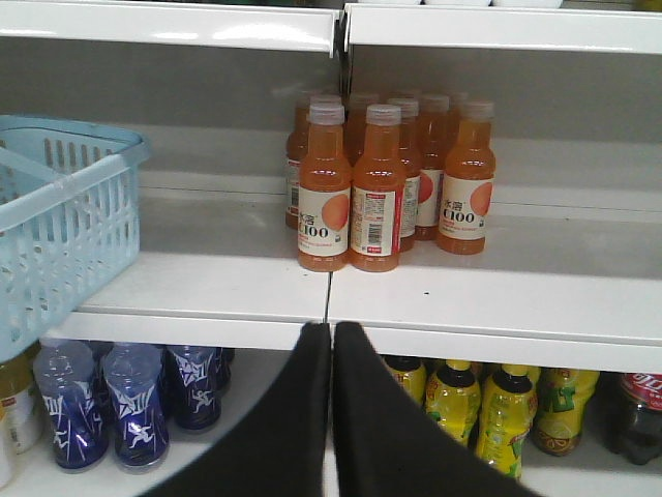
Q1. What depth would a depth sensor at the camera report for the surface at (546, 45), in mm? No need to be exact. Say it as you would aloud.
A1. Four hundred millimetres

Q2. Estimate how far the surface at (514, 430) lies from the surface at (42, 242) in the physical scene. Use mm. No need to be exact. Say it as you would aloud.
A2. Five hundred sixty-nine millimetres

Q3. From this vantage point, how far off is the surface at (514, 430), in mm? No need to be exact. Say it as you would aloud.
A3. Six hundred thirty-nine millimetres

Q4. Need the farther of the surface at (435, 381) and the surface at (458, 444) from the camera.
A4. The surface at (435, 381)

Q5. Which is at less depth: the surface at (42, 242) or the surface at (316, 401)?
A5. The surface at (316, 401)

Q6. What is the depth value of the surface at (290, 368), in mm? No need to be exact. Say it as you would aloud.
A6. Ninety-four millimetres

